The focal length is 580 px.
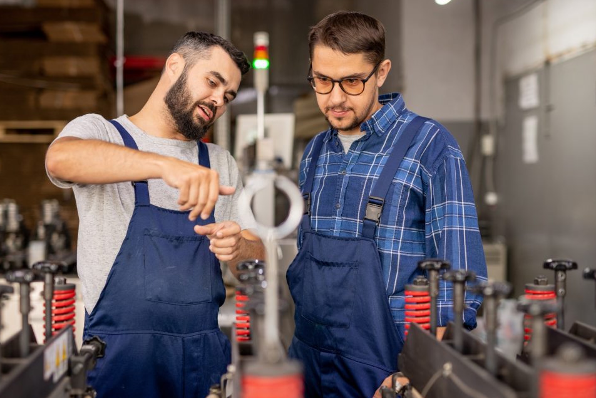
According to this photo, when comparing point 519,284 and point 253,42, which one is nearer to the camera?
point 519,284

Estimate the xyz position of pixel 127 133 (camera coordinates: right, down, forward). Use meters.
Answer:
(-0.44, -0.17, 1.51)

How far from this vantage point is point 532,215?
3693 mm

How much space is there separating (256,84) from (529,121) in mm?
1899

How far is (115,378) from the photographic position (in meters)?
1.35

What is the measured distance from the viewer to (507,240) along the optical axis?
4050 millimetres

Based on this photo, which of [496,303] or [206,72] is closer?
[496,303]

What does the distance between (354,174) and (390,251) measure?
22 cm

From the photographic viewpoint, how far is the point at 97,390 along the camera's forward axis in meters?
1.35

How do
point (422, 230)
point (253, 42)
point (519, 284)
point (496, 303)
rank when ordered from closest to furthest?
point (496, 303) → point (422, 230) → point (519, 284) → point (253, 42)

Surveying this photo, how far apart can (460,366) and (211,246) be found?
2.28 ft

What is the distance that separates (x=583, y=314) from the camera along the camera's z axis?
3.04m

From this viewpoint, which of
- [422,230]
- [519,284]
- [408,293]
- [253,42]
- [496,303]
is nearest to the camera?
[496,303]

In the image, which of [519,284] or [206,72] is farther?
[519,284]

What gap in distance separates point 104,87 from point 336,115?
3.22m

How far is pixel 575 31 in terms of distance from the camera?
319 centimetres

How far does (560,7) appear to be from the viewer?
3.36 metres

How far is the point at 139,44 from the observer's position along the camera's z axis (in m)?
5.32

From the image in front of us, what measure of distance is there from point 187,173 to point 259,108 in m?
1.67

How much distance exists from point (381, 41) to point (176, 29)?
4.24 metres

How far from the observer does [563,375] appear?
2.27 ft

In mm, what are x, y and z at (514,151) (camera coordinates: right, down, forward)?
(1442, -317, 3916)

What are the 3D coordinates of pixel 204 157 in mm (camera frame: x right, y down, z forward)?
(-267, -119, 1661)
